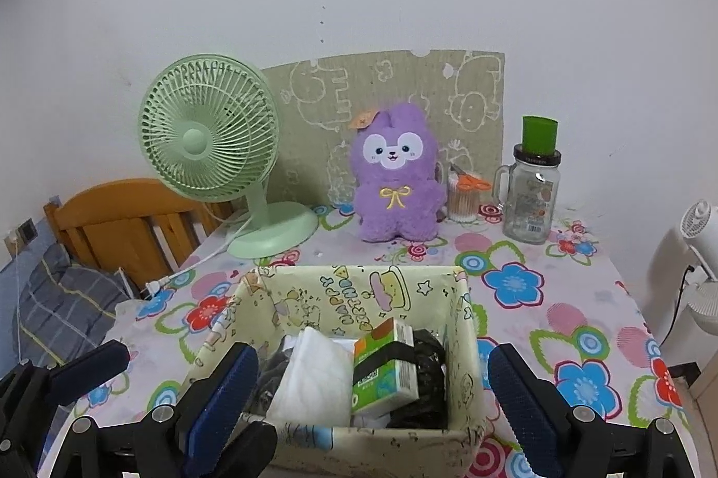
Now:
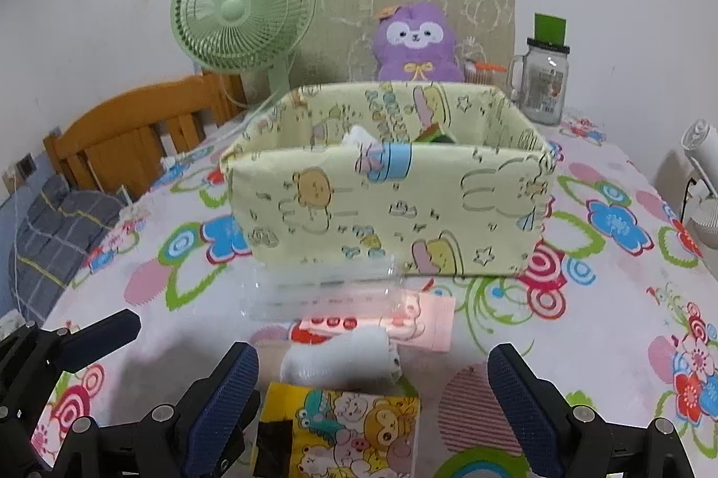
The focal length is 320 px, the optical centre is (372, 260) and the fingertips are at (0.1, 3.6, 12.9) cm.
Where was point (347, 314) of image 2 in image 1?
out of view
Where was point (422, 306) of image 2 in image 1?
out of view
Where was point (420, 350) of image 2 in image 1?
out of view
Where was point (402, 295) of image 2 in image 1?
out of view
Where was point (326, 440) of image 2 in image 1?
out of view
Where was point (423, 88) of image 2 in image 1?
[380, 273]
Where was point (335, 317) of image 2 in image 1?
out of view
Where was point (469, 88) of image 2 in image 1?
[431, 271]
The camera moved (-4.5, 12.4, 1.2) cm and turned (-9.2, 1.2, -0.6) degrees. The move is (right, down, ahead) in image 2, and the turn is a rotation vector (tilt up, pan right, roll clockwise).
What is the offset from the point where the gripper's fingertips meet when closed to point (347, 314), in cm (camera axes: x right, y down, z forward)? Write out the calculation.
Match in image 1: out of view, so can't triangulate
Estimated depth ≈ 19.1 cm
Right of the camera = (x - centre x) · depth / focal length = (347 - 372) · 19.1 / 320 = -1.5 cm
Down from the camera = (y - centre y) · depth / focal length = (314 - 260) · 19.1 / 320 = 3.2 cm
From the fingertips = (right, down, depth) - fingertips = (-1.5, 3.2, 19.1) - (0.1, 3.6, 12.9) = (-1.6, -0.4, 6.2) cm
Is that point where the fingertips would close? no
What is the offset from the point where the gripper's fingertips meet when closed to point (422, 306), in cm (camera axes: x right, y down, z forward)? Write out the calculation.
Match in image 1: out of view, so can't triangulate
Estimated depth ≈ 19.2 cm
Right of the camera = (x - centre x) · depth / focal length = (422 - 372) · 19.2 / 320 = 3.0 cm
Down from the camera = (y - centre y) · depth / focal length = (306 - 260) · 19.2 / 320 = 2.8 cm
From the fingertips = (right, down, depth) - fingertips = (3.0, 2.8, 19.2) - (0.1, 3.6, 12.9) = (2.9, -0.8, 6.3) cm
Is that point where the fingertips would close? no
